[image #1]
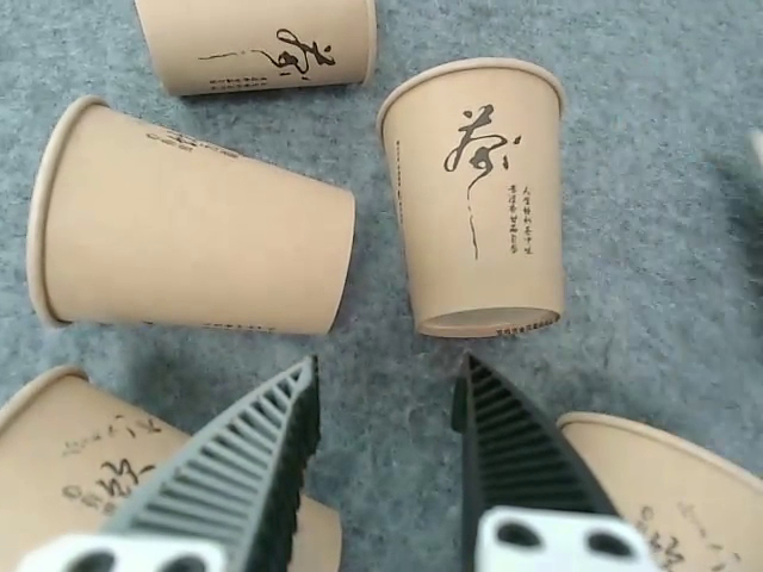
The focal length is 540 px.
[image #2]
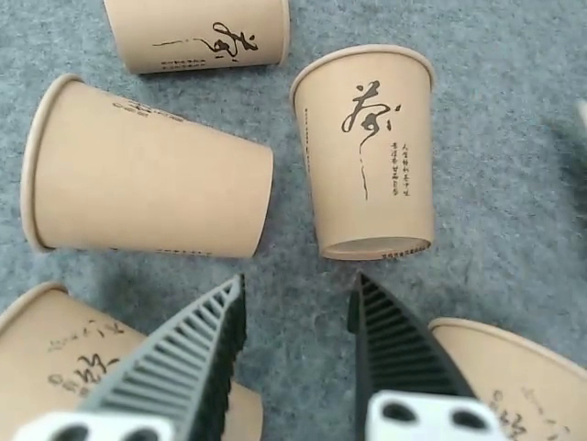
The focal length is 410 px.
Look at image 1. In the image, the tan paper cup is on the left.
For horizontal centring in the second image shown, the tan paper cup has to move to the right.
